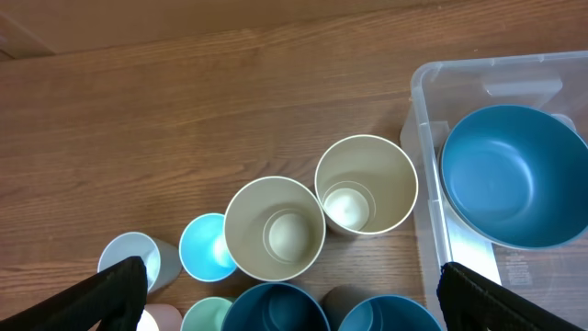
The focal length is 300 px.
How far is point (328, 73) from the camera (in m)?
0.492
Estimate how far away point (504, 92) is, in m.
0.362
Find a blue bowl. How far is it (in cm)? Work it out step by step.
Pixel: (209, 265)
Edges: (197, 218), (212, 280)
Size in the image = √((212 - 197)² + (280 - 218)²) = 64 px
Real size ≈ 7.5 cm
Distance = focal length · real size / size in the image = 300 · 7.5 / 64 = 35.2 cm
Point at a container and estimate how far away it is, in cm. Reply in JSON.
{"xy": [537, 81], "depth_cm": 34.5}
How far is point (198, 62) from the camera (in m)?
0.519
